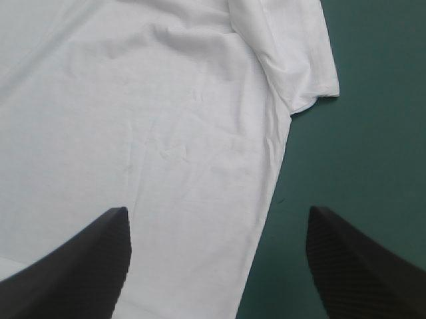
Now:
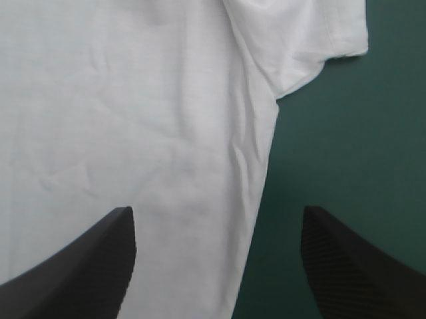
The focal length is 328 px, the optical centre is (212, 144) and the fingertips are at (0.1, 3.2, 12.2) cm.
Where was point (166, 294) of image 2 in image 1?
[224, 216]
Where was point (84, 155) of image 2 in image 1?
[185, 141]
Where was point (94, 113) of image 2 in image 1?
[192, 121]
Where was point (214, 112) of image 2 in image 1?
[256, 121]
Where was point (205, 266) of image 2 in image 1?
[247, 202]
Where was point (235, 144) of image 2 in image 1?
[267, 137]
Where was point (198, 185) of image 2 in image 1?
[245, 158]
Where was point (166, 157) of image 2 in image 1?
[229, 143]
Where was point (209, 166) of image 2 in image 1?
[252, 149]
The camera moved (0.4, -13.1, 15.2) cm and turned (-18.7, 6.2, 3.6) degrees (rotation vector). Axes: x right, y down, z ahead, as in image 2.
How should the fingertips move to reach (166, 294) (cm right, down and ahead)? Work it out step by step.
Match in image 1: (224, 216)
Lens distortion: small
With the camera's turn undone = (224, 216) rotated by (18.7, -6.2, -3.6) degrees = (189, 108)
Parallax in y = 108 - 294 = -186 px
Pixels from centre = 108 - 144 = -36 px
Depth = (focal length * move down - pixels from centre * move ahead) / parallax = (328 * (-13.1) - (-36) * 15.2) / (-186) = (-4296.8 - (-547.2)) / (-186) = -3749.6 / (-186) = 20.2 cm
Right of the camera = (x - centre x) * depth / focal length = (166 - 212) * 20.2 / 328 = -2.8 cm
Down from the camera = (y - centre y) * depth / focal length = (294 - 144) * 20.2 / 328 = 9.2 cm
From the fingertips = (right, down, depth) - fingertips = (-2.8, 9.2, 20.2) - (0.1, 3.2, 12.2) = (-2.9, 6.0, 8.0) cm
Between the fingers? no
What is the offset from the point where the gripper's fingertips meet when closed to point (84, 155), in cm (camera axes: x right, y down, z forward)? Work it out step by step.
Match in image 1: (185, 141)
Lens distortion: small
With the camera's turn undone = (185, 141) rotated by (18.7, -6.2, -3.6) degrees = (142, 32)
Parallax in y = 32 - 155 = -123 px
Pixels from centre = 32 - 144 = -112 px
Depth = (focal length * move down - pixels from centre * move ahead) / parallax = (328 * (-13.1) - (-112) * 15.2) / (-123) = (-4296.8 - (-1702.4)) / (-123) = -2594.4 / (-123) = 21.1 cm
Right of the camera = (x - centre x) * depth / focal length = (84 - 212) * 21.1 / 328 = -8.2 cm
Down from the camera = (y - centre y) * depth / focal length = (155 - 144) * 21.1 / 328 = 0.7 cm
From the fingertips = (right, down, depth) - fingertips = (-8.2, 0.7, 21.1) - (0.1, 3.2, 12.2) = (-8.3, -2.5, 8.9) cm
Between the fingers? no
